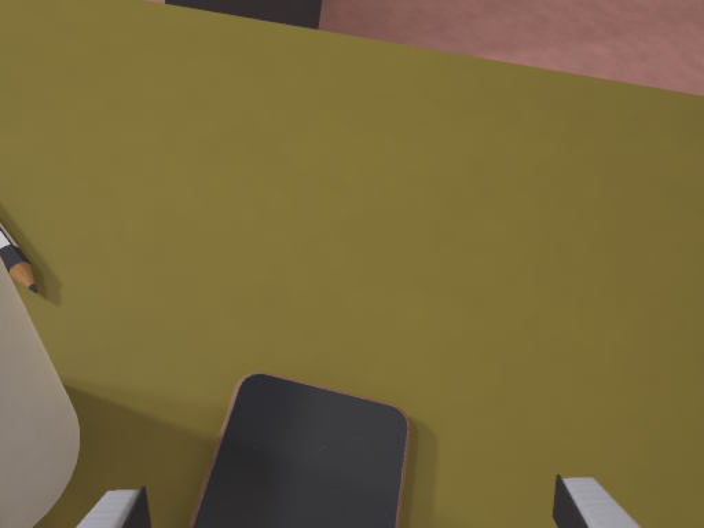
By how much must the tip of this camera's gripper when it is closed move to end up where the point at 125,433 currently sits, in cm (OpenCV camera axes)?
(-8.8, 2.2, 11.9)

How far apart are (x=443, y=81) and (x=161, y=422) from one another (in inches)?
11.65

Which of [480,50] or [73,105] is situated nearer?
[73,105]

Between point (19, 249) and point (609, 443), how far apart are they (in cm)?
27.9

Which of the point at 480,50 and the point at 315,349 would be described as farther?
the point at 480,50

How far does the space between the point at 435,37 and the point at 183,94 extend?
1.42 meters

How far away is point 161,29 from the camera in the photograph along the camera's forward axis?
0.39 meters

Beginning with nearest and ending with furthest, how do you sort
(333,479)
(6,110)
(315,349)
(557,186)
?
1. (333,479)
2. (315,349)
3. (6,110)
4. (557,186)

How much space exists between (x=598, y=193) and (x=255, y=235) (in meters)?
0.22

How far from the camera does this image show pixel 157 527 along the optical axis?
21.2cm

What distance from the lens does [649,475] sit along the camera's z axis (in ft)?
0.85

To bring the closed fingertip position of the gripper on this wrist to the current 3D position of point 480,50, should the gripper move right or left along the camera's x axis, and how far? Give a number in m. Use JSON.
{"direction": "right", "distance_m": 0.358}

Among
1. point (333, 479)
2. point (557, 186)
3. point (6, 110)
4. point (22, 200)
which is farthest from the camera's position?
point (557, 186)

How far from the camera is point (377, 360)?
0.882 ft

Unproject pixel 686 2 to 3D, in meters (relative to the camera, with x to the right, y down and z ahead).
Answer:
(1.177, -0.921, 2.067)

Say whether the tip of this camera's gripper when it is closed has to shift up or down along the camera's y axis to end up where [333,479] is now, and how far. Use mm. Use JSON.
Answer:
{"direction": "down", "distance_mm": 38}

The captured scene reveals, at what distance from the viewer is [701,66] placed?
70.93 inches

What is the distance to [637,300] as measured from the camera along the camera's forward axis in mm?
319

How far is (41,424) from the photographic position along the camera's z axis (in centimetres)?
18.1

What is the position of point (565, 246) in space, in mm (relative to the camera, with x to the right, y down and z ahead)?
(122, -10, 335)

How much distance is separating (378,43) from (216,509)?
33.6 cm

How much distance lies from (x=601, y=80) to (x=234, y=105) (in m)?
0.28

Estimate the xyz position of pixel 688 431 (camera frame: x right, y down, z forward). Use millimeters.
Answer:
(157, 78, 275)

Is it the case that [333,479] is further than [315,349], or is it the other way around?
[315,349]

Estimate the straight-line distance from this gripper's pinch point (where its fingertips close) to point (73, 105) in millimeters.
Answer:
305

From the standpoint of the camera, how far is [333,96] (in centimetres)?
38.0

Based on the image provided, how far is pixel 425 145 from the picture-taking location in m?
0.37
